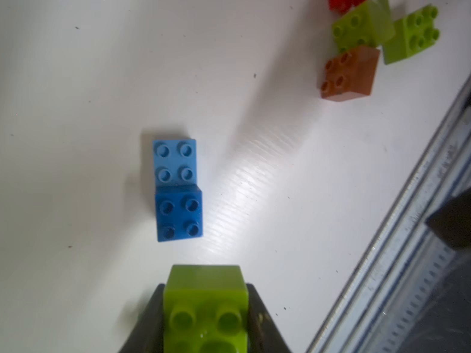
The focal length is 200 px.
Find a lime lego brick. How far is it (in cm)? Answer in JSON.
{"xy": [205, 295], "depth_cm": 7.2}
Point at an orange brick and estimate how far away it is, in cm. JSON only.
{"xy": [350, 70], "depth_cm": 15.5}
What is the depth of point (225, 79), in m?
0.16
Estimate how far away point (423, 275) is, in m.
0.25
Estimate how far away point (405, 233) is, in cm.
23.6
